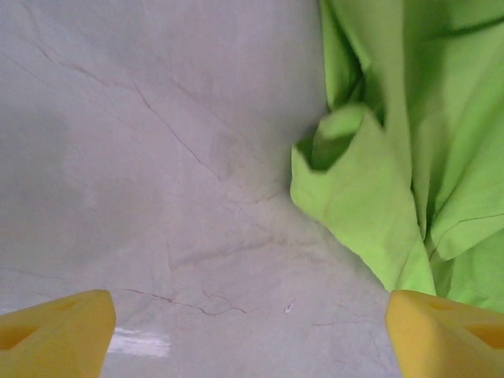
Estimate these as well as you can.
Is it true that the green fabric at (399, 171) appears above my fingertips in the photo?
yes
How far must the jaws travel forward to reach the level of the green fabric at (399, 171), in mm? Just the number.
85
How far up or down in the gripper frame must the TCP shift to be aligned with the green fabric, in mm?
9 up
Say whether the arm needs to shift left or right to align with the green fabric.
right
